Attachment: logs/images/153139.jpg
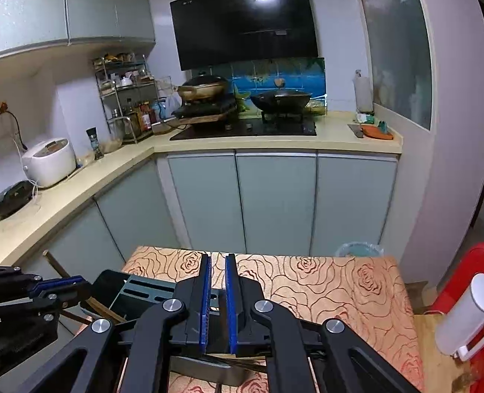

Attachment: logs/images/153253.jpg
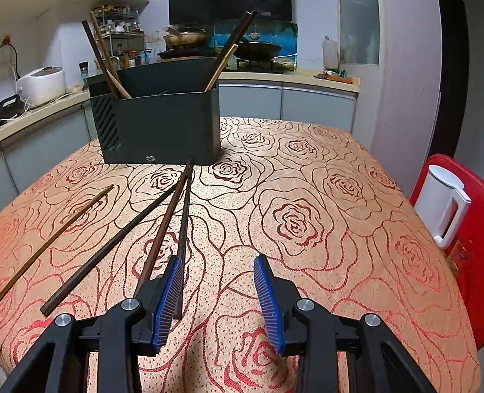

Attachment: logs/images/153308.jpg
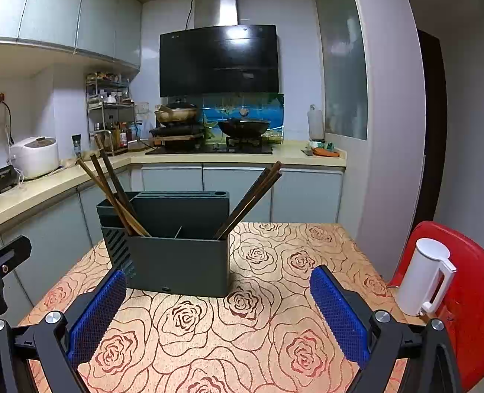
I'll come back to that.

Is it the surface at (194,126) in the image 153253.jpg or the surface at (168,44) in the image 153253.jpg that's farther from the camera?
The surface at (168,44) in the image 153253.jpg is the more distant one.
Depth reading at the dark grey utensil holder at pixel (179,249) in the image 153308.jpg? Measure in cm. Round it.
I'd say 32 centimetres.
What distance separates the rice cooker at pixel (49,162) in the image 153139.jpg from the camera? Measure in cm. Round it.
77 centimetres, roughly.
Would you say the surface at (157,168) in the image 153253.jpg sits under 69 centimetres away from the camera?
yes
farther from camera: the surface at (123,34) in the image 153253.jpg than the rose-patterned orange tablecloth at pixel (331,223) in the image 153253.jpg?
yes
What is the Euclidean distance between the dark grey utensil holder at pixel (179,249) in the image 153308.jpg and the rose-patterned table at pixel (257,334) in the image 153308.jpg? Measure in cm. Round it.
Roughly 17 centimetres in a straight line.
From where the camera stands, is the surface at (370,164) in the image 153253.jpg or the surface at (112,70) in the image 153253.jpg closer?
The surface at (112,70) in the image 153253.jpg is the nearer one.
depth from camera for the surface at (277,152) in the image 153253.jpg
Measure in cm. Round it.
Approximately 40 centimetres.
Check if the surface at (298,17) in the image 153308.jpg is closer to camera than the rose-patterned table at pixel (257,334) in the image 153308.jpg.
no
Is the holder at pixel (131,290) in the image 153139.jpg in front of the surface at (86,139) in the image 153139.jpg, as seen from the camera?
yes
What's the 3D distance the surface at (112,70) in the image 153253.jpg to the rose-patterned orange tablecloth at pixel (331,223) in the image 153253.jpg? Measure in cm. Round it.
Around 37 centimetres, point to point.
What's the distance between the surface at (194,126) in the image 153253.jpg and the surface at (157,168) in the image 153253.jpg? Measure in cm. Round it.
I get 9 centimetres.
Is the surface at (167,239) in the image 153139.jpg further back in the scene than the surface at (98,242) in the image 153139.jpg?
yes
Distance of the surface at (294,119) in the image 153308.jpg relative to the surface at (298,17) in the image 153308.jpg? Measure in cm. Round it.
The distance is about 85 centimetres.
